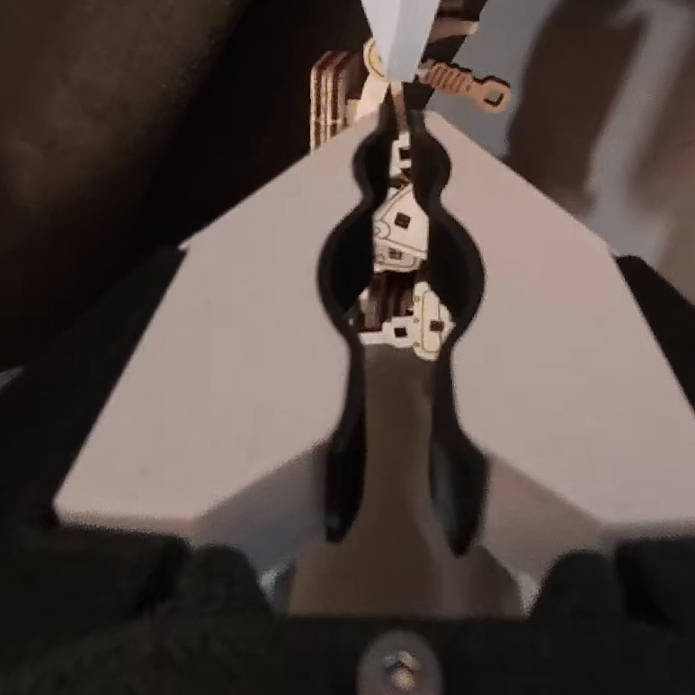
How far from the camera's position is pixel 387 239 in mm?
150

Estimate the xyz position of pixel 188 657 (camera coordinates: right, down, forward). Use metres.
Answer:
(-0.011, 0.020, 0.058)

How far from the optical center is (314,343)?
84mm

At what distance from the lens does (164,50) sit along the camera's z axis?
19.6 cm

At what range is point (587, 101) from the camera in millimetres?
165

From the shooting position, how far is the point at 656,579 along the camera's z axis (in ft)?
0.210

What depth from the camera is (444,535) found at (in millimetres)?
189

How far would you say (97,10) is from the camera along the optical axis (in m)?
0.186

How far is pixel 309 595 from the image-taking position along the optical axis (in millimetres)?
228

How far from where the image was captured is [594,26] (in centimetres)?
16.5
